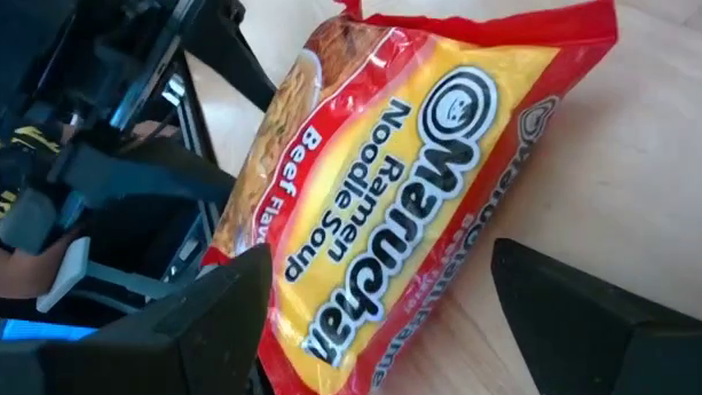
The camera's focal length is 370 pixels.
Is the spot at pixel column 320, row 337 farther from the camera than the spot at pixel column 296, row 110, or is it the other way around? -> the spot at pixel column 296, row 110
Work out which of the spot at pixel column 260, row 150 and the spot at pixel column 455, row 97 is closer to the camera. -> the spot at pixel column 455, row 97
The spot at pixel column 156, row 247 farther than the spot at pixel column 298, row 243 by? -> 36.6 in
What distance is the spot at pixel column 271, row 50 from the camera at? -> 9.4 in
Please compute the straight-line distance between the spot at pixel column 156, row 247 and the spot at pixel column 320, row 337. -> 43.2 in
